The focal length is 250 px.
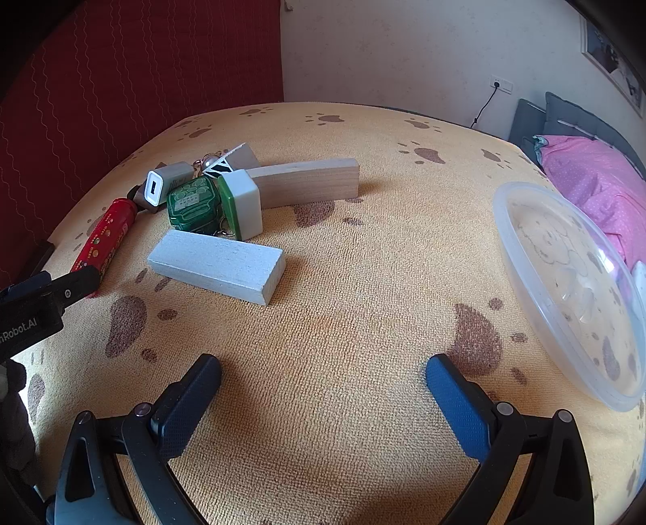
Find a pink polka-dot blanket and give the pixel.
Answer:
[594, 182]

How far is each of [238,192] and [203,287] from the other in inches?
2.32

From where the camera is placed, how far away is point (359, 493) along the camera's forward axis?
0.076m

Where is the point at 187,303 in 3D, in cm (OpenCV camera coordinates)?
(-8.0, 1.1, 13.1)

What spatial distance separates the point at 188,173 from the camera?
7.26 inches

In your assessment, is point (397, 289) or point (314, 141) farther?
point (314, 141)

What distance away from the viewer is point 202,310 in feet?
0.421

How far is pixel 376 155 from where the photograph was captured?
0.783 feet

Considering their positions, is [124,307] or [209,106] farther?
[209,106]

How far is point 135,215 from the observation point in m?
0.178

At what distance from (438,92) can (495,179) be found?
1426mm

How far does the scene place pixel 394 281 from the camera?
140 mm

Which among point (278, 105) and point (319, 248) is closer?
point (319, 248)

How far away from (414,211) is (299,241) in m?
0.093

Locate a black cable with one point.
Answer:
[485,108]

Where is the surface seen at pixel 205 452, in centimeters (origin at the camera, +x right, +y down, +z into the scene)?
(-5.4, 7.5, 8.4)

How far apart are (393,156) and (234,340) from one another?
24.1cm

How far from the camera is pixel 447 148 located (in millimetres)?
274

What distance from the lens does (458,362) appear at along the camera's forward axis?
110mm
